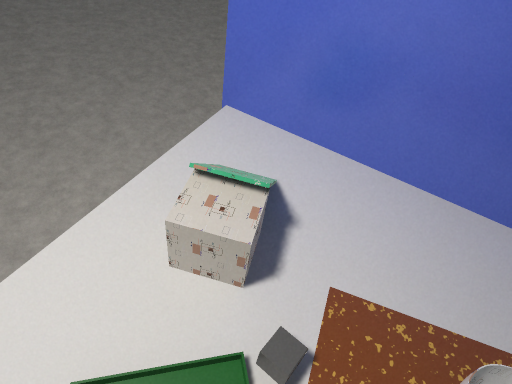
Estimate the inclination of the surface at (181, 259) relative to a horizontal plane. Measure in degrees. about 90°
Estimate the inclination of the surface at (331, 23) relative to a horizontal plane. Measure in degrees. about 90°
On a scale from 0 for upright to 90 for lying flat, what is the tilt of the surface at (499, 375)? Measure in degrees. about 5°
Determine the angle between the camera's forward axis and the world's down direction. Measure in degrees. about 44°
